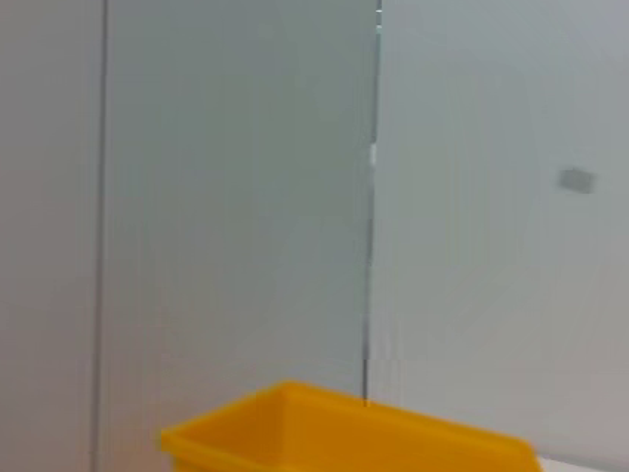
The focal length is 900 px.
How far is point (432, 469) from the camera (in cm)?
59.1
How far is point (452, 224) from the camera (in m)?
0.893
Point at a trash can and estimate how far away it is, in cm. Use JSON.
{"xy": [354, 450], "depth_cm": 62.3}
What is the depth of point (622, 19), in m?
0.805
